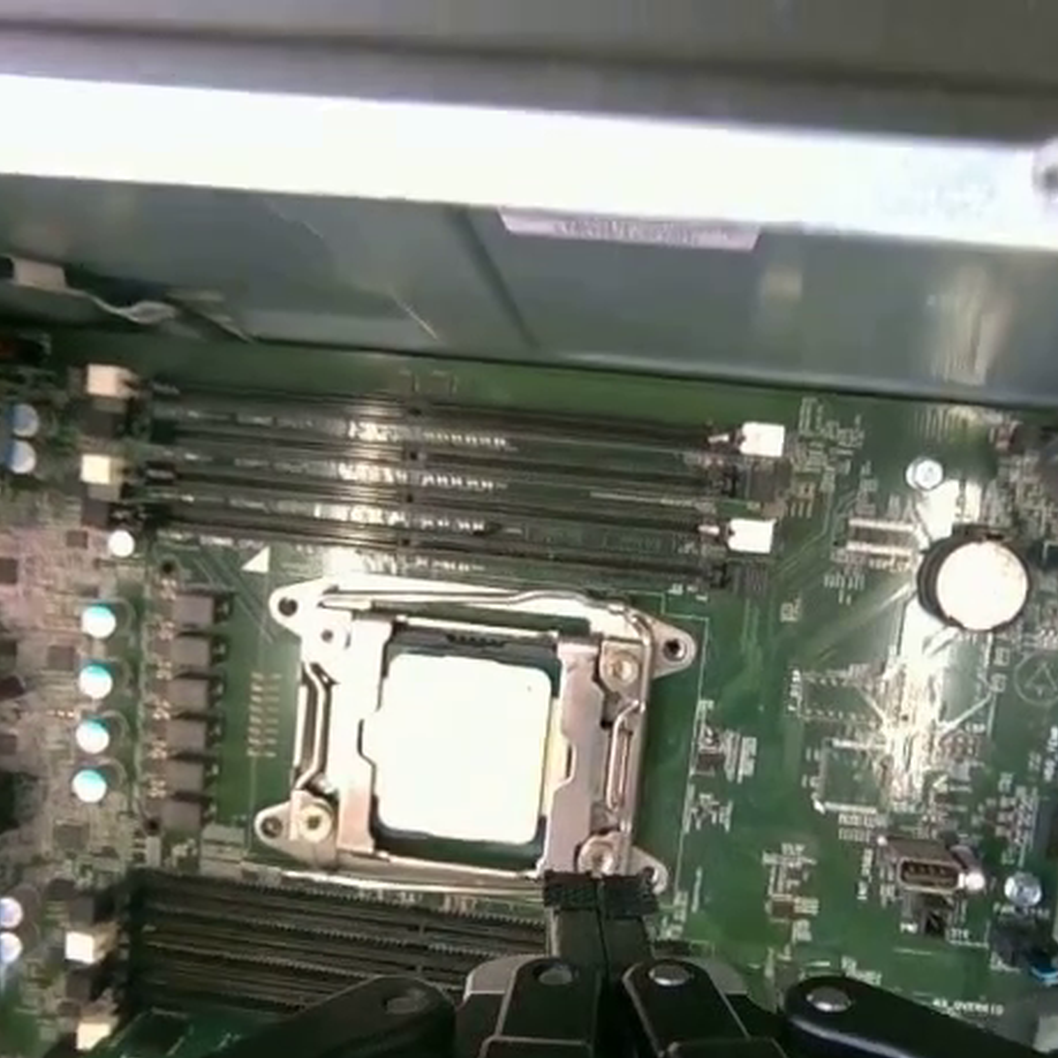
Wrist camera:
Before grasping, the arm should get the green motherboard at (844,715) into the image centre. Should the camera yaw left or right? right
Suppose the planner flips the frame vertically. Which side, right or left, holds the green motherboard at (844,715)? right
